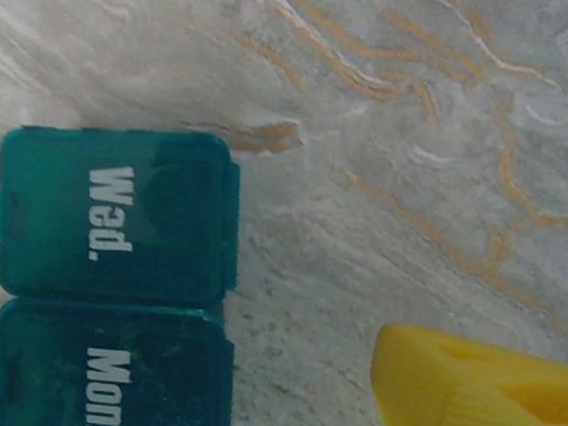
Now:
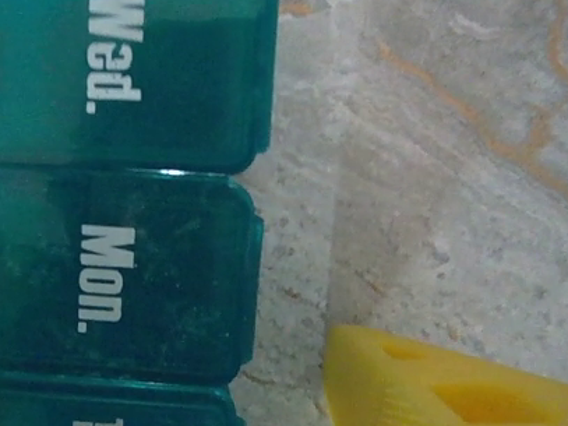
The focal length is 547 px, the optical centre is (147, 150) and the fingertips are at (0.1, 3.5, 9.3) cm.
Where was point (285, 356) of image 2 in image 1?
out of view
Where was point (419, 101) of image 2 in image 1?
[386, 222]
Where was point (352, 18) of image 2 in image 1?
[322, 153]
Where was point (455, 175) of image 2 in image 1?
[423, 286]
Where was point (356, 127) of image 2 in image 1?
[331, 245]
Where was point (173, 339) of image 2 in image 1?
out of view
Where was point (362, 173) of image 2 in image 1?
[338, 284]
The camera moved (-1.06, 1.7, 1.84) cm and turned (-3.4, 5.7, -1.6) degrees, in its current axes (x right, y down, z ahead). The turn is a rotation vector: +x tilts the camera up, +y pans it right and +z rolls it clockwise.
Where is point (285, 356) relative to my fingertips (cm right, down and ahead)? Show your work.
Same point in image 1: out of view, so can't triangulate
Depth by eye ≈ 9.6 cm
Right of the camera = (x - centre x) · depth / focal length = (285 - 147) · 9.6 / 547 = 2.4 cm
Down from the camera = (y - centre y) · depth / focal length = (356 - 150) · 9.6 / 547 = 3.6 cm
Offset = (right, down, depth) - fingertips = (2.4, 3.6, 9.6) - (0.1, 3.5, 9.3) = (2.3, 0.1, 0.3) cm
Between the fingers? maybe
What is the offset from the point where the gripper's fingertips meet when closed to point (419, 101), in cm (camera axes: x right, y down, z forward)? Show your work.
Same point in image 1: (386, 222)
Lens distortion: small
Corrected for the turn = (386, 222) rotated by (3.4, -5.7, 1.6) degrees = (321, 193)
Disparity in x = 321 - 419 = -98 px
Pixels from centre = 321 - 147 = 174 px
Depth = (focal length · move right - pixels from centre · move ahead) / disparity = (547 · (-1.06) - 174 · 1.84) / (-98) = (-579.82 - 320.16) / (-98) = -899.98 / (-98) = 9.2 cm
Right of the camera = (x - centre x) · depth / focal length = (419 - 147) · 9.2 / 547 = 4.6 cm
Down from the camera = (y - centre y) · depth / focal length = (101 - 150) · 9.2 / 547 = -0.8 cm
Offset = (right, down, depth) - fingertips = (4.6, -0.8, 9.2) - (0.1, 3.5, 9.3) = (4.5, -4.3, -0.1) cm
Between the fingers? no
